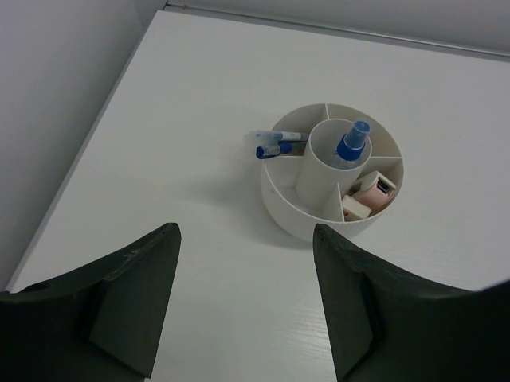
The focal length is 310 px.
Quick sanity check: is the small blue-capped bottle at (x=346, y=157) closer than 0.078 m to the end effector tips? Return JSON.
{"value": false}

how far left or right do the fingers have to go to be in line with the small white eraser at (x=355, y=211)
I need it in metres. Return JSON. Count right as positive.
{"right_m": 0.103}

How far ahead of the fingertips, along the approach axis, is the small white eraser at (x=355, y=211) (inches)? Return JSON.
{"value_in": 4.0}

